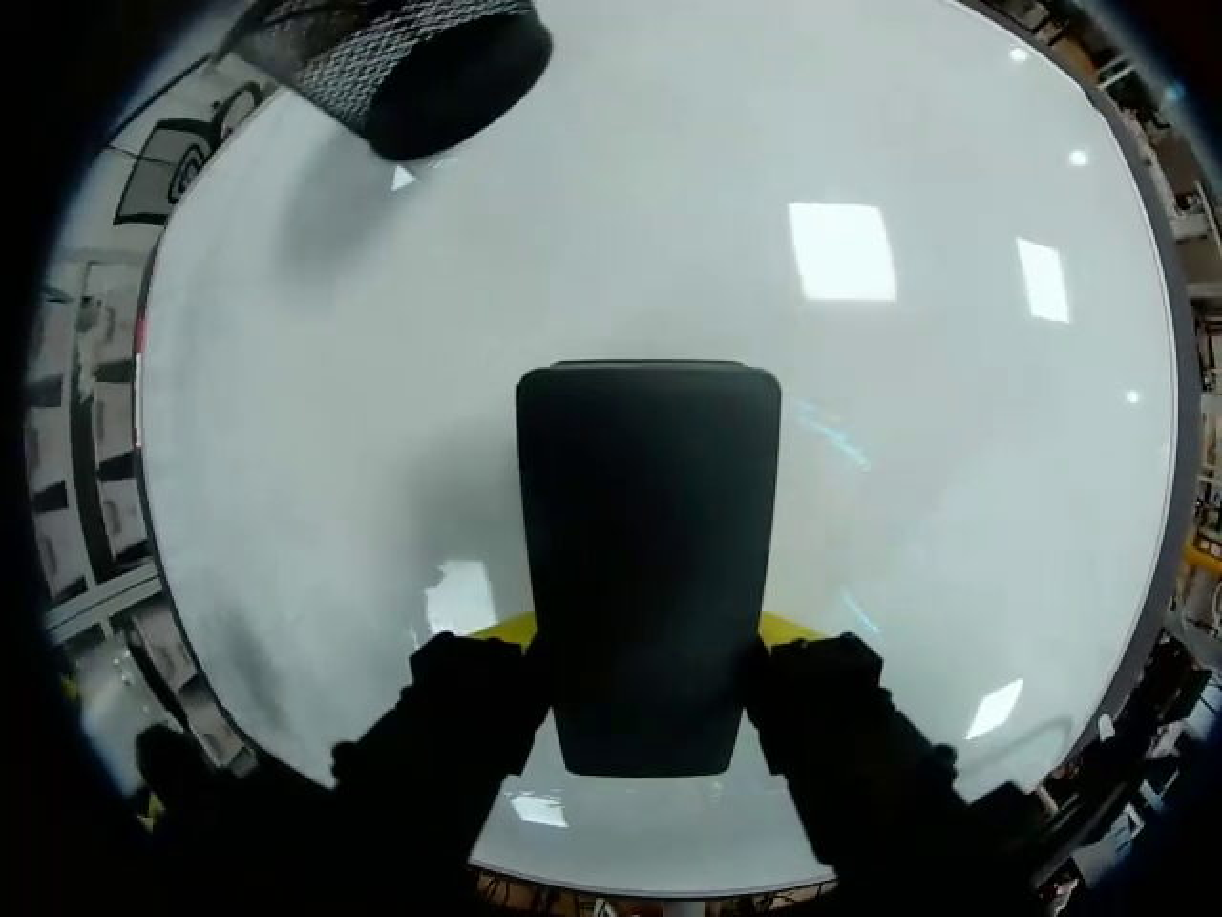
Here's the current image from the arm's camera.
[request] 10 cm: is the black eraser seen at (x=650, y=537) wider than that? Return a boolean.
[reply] False
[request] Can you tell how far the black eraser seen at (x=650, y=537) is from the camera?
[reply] Roughly 7.8 cm.
